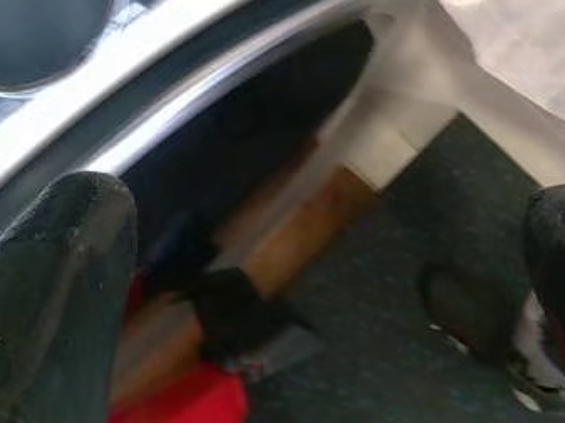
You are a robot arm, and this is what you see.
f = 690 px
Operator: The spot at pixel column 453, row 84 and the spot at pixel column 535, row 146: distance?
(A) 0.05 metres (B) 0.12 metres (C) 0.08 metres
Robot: (B) 0.12 metres
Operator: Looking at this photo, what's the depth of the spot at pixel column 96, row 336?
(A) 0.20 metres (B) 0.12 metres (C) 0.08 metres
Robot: (C) 0.08 metres
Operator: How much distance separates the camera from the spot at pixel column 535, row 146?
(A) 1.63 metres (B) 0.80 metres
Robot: (B) 0.80 metres
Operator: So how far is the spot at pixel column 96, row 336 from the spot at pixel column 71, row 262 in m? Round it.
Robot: 0.01 metres
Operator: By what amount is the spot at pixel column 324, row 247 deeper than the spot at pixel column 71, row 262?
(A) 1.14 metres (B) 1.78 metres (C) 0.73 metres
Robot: (C) 0.73 metres
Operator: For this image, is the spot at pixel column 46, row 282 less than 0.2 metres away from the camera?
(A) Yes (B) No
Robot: (A) Yes
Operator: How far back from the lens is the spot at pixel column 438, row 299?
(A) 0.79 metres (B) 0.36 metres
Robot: (A) 0.79 metres
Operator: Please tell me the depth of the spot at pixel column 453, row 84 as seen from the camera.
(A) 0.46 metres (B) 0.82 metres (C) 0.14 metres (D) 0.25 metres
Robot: (B) 0.82 metres
